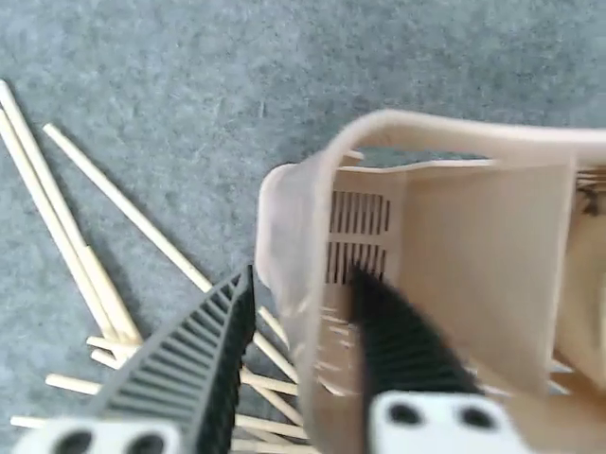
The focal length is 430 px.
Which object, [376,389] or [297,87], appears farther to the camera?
[297,87]

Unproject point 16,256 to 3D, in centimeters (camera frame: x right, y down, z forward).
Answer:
(-15.1, 1.5, 22.7)

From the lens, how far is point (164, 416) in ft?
0.258

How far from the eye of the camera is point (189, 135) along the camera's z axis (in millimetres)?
233

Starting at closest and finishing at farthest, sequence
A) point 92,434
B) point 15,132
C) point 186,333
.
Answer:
point 92,434 → point 186,333 → point 15,132

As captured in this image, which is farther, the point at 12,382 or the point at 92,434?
the point at 12,382

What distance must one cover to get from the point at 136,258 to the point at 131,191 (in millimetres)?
37

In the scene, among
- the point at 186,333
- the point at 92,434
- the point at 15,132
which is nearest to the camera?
the point at 92,434

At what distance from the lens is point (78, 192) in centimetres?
23.0

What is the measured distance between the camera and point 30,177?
22.2 centimetres

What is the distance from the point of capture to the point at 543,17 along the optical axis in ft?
0.794

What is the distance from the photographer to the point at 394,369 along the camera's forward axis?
0.295ft

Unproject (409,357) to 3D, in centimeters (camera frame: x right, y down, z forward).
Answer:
(2.3, 2.8, 9.3)

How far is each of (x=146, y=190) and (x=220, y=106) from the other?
0.061 meters

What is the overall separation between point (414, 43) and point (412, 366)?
203 mm

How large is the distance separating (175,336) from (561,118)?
25.0cm

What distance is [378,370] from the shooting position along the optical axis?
9.0 centimetres

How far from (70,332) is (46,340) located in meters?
0.013

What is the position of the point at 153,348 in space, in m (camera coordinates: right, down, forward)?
(-0.033, 0.027, 0.096)

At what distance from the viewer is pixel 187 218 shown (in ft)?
0.776

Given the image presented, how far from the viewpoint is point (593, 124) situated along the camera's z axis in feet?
0.819

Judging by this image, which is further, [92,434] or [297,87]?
[297,87]

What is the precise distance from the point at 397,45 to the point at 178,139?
132 mm
